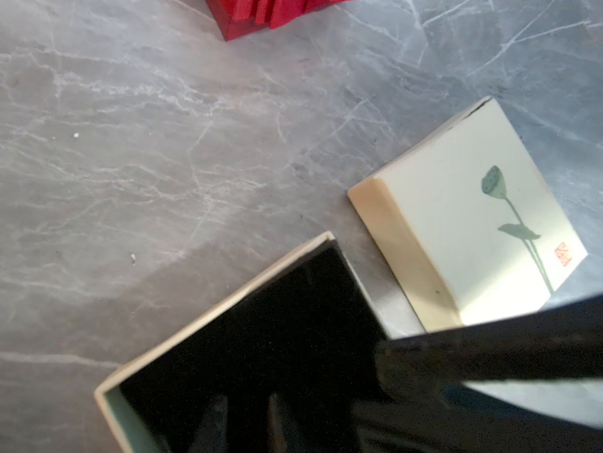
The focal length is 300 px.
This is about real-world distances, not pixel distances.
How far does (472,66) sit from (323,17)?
10.0 cm

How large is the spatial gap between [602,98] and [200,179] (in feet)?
0.941

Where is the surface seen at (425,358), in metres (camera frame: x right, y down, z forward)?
(0.029, 0.030, 0.080)

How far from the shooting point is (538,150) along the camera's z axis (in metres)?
0.218

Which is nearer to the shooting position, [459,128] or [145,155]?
[145,155]

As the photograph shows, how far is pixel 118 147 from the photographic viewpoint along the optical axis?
0.384ft

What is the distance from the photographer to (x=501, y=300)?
0.490ft

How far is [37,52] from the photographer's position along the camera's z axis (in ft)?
0.366

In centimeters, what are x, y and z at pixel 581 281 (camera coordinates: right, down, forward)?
(15.9, 3.1, 20.8)

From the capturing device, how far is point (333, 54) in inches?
6.75

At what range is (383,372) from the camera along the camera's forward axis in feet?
0.289

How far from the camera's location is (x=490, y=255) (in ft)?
0.498

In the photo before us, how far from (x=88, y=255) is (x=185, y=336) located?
2.01 inches

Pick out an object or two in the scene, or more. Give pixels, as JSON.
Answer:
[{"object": "jewelry box", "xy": [127, 423]}]

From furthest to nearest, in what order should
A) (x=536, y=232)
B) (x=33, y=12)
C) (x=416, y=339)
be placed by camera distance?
(x=536, y=232)
(x=33, y=12)
(x=416, y=339)

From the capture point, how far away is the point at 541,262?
0.164 metres

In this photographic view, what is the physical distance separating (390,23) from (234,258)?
0.160 metres

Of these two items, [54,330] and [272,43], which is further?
[272,43]
